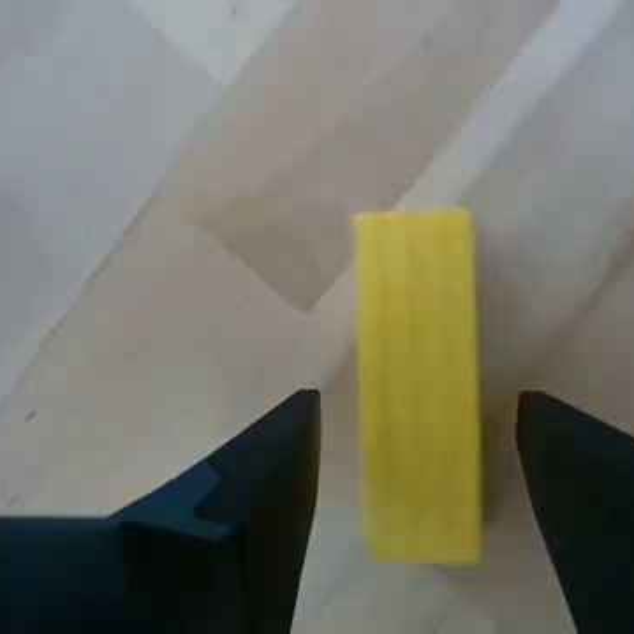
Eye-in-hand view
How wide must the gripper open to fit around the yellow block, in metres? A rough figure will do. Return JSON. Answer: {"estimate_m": 0.02}
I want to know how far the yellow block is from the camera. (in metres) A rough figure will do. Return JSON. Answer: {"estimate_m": 0.11}
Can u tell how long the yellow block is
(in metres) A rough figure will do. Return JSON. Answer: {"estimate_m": 0.07}
